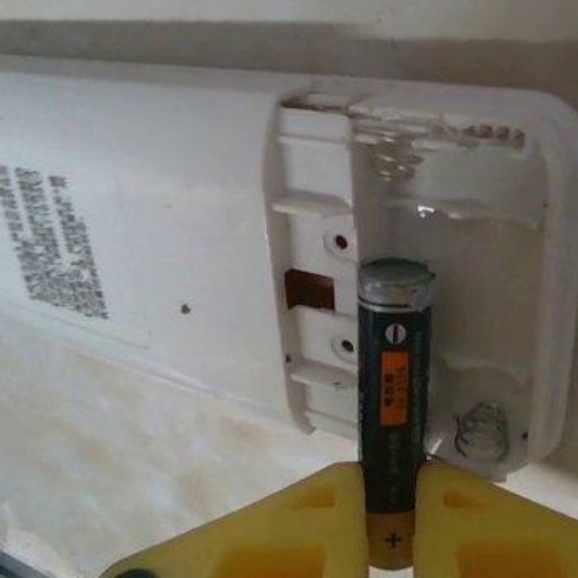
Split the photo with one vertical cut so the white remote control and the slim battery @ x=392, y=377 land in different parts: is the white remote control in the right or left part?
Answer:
left
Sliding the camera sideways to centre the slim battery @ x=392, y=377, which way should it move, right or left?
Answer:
right
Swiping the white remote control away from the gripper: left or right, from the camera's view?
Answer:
left
